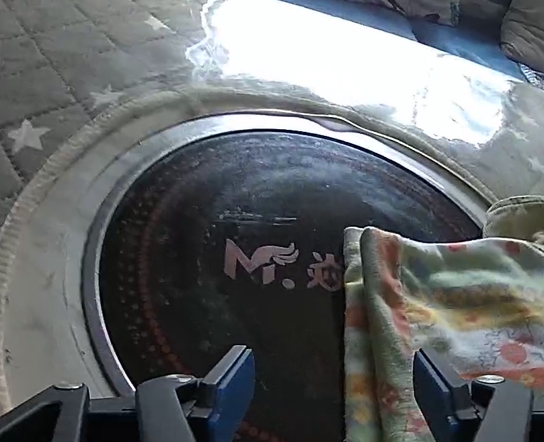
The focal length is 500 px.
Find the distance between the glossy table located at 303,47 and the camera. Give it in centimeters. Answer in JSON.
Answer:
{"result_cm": 41.9}
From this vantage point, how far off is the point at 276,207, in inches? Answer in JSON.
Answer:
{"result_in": 10.6}
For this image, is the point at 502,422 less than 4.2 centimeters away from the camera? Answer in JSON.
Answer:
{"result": false}
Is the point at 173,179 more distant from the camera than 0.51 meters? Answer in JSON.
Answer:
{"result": false}
